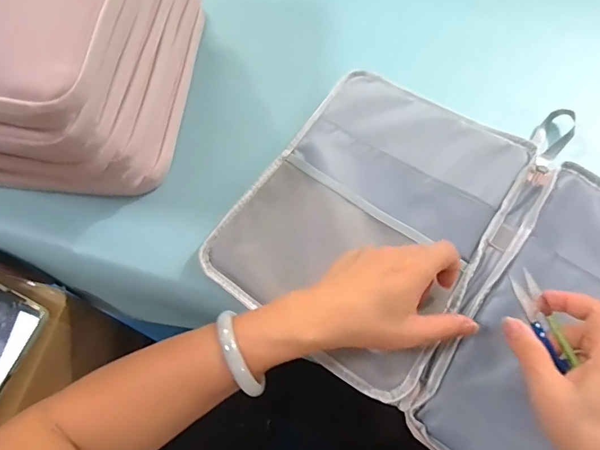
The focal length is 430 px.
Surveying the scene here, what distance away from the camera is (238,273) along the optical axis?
39.5 cm

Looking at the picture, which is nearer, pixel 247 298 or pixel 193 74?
pixel 247 298

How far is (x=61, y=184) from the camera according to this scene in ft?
1.334

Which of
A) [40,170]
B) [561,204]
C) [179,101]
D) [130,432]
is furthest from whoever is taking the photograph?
[179,101]

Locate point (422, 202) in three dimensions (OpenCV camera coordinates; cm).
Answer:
(11.6, -2.2, 42.2)

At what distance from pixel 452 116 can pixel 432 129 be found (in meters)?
0.026

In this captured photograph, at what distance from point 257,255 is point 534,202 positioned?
258 millimetres

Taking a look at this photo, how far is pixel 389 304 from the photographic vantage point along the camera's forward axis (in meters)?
0.325

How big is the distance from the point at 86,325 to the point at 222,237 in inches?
7.67

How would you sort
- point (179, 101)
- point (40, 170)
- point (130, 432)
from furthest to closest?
point (179, 101), point (40, 170), point (130, 432)

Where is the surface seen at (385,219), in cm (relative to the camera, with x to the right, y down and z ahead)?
(8.1, -0.5, 41.9)

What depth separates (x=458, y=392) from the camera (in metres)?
0.367

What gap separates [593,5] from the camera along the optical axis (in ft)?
2.215

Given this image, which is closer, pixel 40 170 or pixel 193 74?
pixel 40 170

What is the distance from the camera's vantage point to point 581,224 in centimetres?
40.5

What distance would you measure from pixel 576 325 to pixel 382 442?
0.354 metres

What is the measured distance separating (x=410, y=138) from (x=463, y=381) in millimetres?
234

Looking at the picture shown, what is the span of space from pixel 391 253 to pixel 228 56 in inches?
12.96

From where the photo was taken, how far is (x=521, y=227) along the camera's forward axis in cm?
40.0

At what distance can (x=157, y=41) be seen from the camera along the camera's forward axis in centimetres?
38.9

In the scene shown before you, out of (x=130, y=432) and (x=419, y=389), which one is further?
(x=419, y=389)

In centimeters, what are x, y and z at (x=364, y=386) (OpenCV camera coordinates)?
(5.2, 13.2, 36.1)

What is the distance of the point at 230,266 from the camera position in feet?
1.296
